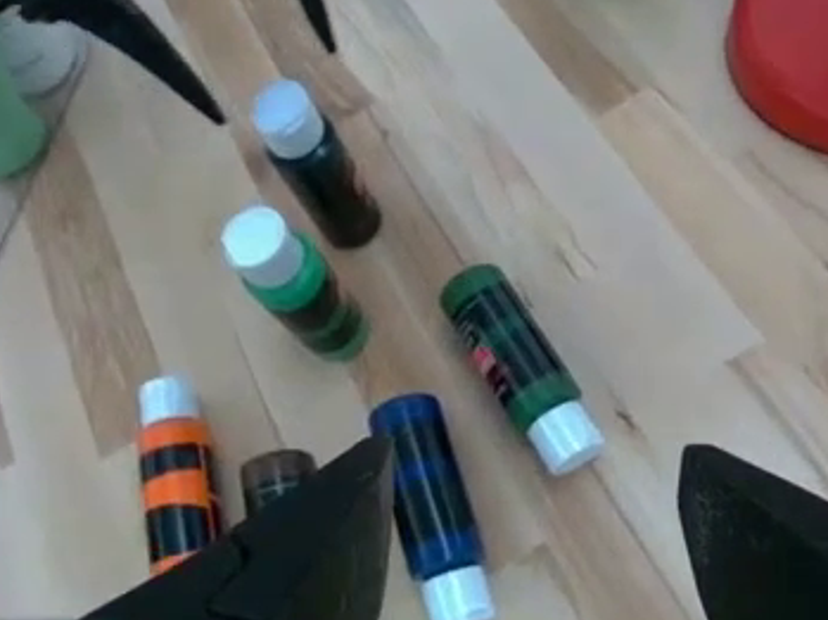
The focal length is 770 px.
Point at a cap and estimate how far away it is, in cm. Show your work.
Position in the image: (565, 433)
Opposite edges: (551, 412), (582, 465)
Apparent size = sqrt((582 - 551)**2 + (465 - 412)**2) = 61 px
Real size ~ 2.6 cm
Depth = focal length * real size / apparent size = 770 * 2.6 / 61 = 32.8 cm
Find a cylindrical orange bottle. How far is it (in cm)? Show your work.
Position in the image: (179, 500)
Opposite edges: (141, 477), (214, 470)
Apparent size = sqrt((214 - 141)**2 + (477 - 470)**2) = 73 px
Real size ~ 3.2 cm
Depth = focal length * real size / apparent size = 770 * 3.2 / 73 = 33.8 cm
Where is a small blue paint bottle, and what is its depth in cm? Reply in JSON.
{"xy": [432, 519], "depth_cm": 31.6}
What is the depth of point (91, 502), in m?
0.384
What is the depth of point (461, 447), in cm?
35.9
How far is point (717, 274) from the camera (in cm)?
36.7
